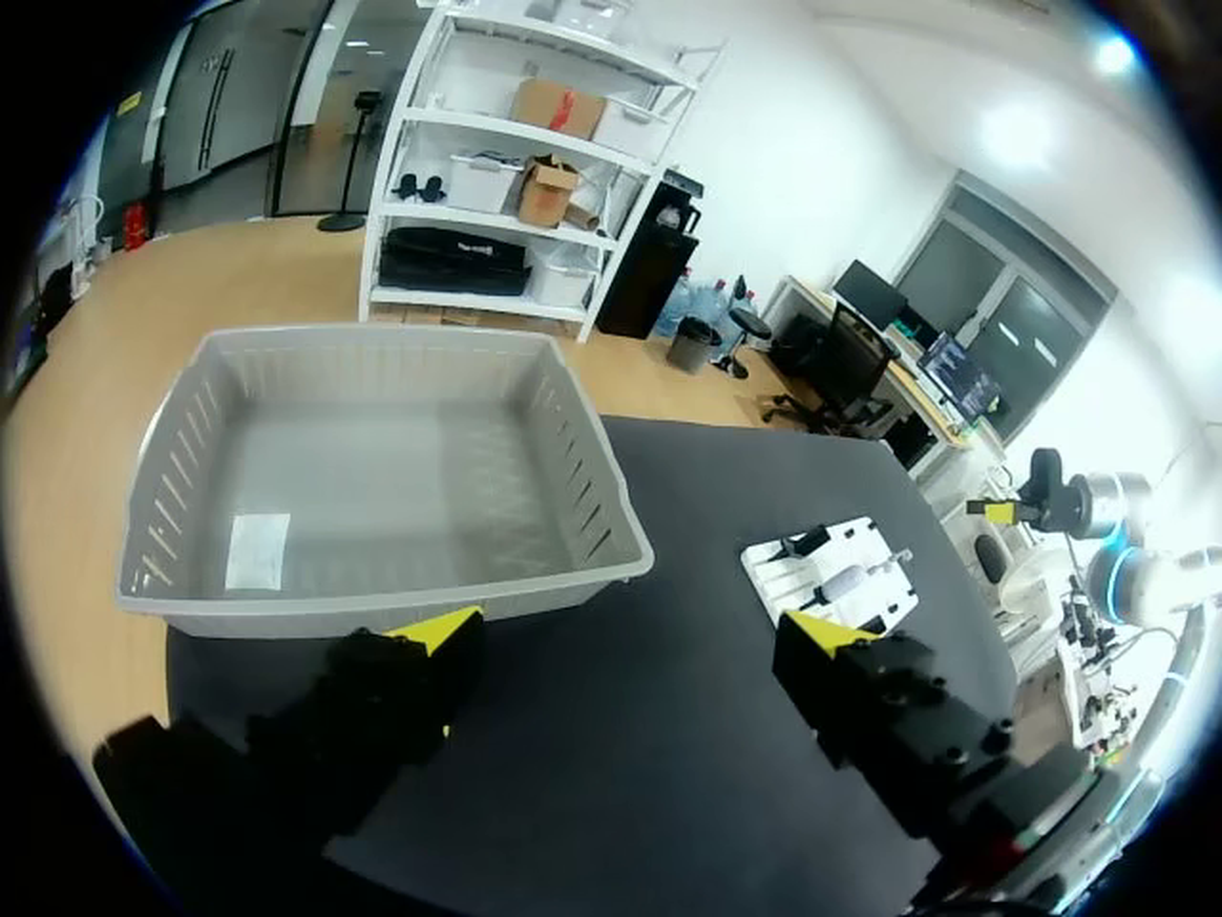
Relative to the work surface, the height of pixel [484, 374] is 2.7cm.
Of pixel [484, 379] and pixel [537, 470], pixel [484, 379] is higher.
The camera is 25.7cm above the work surface.
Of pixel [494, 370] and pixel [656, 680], pixel [656, 680] is lower.
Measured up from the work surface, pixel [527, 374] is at 3.5cm.
